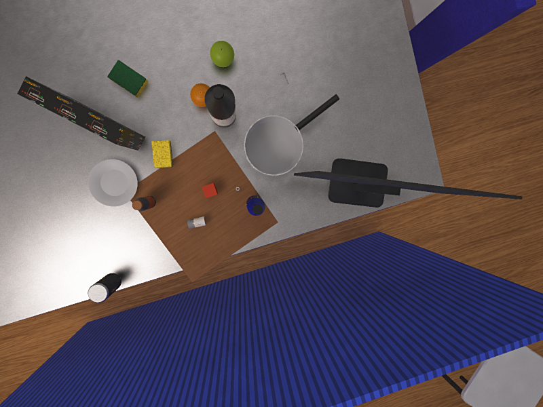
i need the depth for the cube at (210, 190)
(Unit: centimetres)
Maybe 112.1 centimetres.
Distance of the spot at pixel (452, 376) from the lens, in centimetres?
The spot at pixel (452, 376) sits about 222.2 centimetres away.
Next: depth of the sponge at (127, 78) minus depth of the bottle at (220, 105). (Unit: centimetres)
Something like 19.2 centimetres.
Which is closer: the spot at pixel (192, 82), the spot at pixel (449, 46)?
The spot at pixel (192, 82) is closest.
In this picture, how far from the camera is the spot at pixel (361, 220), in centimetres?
About 206.6 centimetres.
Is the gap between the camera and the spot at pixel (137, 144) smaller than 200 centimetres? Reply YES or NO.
YES
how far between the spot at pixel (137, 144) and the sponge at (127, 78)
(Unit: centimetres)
22.4 centimetres
